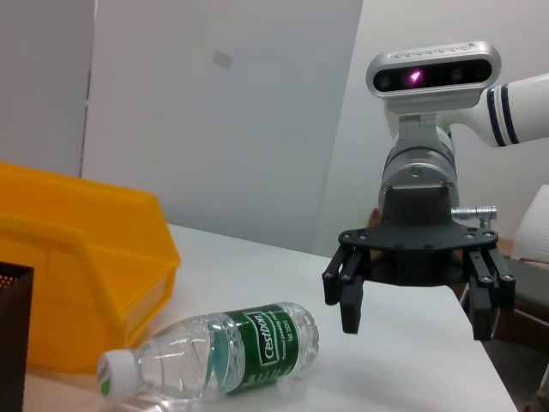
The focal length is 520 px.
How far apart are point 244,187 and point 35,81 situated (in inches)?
13.88

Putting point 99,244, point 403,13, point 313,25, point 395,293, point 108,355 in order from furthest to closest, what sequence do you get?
point 403,13, point 313,25, point 395,293, point 99,244, point 108,355

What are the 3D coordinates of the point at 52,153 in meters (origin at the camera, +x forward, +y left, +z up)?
(0.782, 0.321, 0.082)

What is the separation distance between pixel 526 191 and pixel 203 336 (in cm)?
266.7

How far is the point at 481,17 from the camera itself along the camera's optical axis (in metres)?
2.550

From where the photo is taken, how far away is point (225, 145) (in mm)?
871

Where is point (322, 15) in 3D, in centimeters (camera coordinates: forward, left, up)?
(82.6, -8.4, 30.3)

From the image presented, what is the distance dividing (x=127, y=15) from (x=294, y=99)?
29.2 centimetres

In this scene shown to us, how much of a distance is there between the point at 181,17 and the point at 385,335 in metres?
0.568

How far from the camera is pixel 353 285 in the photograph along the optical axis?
0.370 meters

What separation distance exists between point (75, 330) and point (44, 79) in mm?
453

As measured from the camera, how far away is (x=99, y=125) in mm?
862

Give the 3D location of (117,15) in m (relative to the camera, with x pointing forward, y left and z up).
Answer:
(0.820, 0.234, 0.301)

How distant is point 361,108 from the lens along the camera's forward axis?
258.5 centimetres

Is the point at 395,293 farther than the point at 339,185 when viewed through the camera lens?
No

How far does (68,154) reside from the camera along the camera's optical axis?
83.0 centimetres

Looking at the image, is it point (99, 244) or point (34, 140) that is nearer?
point (99, 244)

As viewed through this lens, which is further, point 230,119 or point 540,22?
point 540,22

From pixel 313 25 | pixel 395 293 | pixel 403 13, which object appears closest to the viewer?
pixel 395 293

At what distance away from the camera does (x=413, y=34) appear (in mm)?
2570

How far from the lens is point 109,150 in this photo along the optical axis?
87.3cm

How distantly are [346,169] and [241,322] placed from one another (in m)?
2.300

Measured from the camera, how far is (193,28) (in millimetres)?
827
